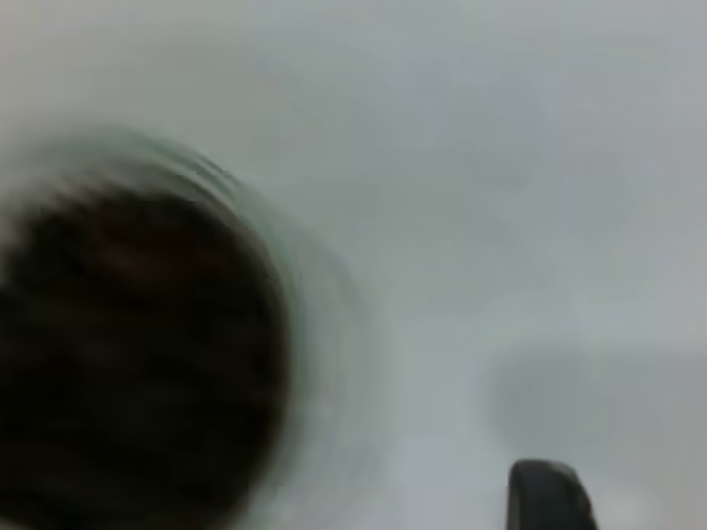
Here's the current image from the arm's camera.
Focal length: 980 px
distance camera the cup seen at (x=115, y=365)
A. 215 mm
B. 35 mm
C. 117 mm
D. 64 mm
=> A
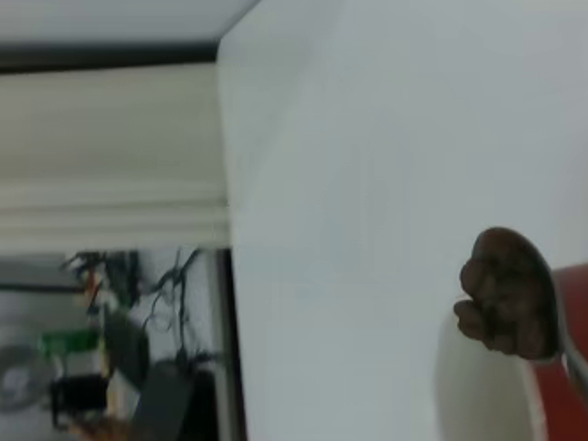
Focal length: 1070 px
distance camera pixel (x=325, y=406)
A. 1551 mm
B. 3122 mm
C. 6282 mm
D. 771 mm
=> D
